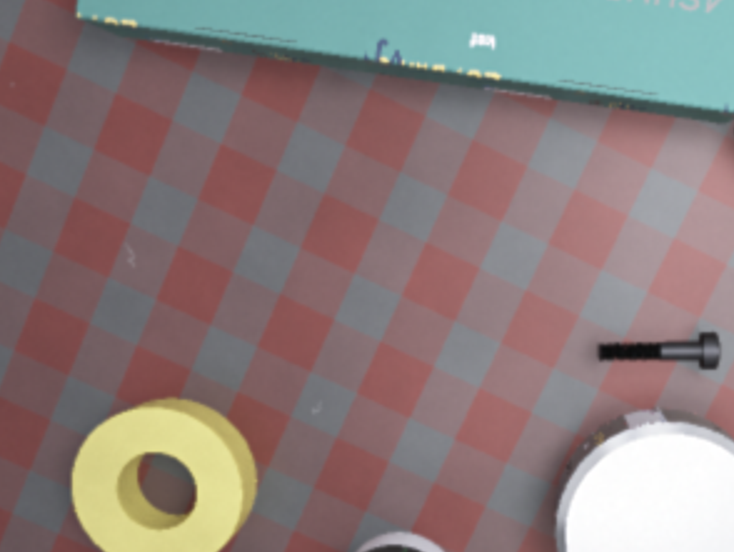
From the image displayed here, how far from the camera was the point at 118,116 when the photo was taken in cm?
39.5

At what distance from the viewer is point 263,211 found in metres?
0.387

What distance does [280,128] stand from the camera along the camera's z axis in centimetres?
38.4

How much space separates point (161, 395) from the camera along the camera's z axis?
0.400 m

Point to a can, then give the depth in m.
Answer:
[665, 523], 0.330 m

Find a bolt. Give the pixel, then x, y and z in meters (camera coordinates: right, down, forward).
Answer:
(665, 350), at (0.115, 0.029, 0.350)
